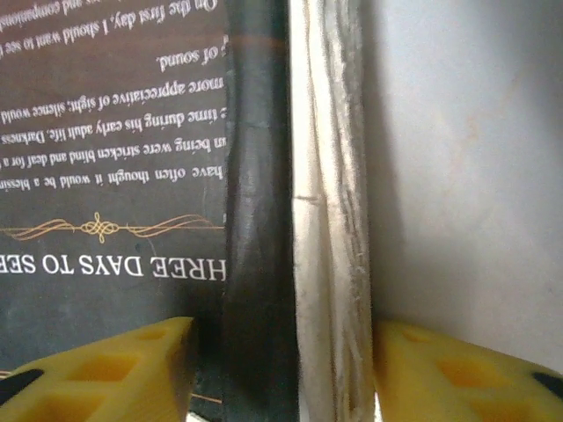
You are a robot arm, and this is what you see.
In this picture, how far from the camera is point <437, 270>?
8.3 centimeters

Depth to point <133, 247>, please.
9.5 centimeters

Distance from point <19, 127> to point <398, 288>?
11.5 centimeters

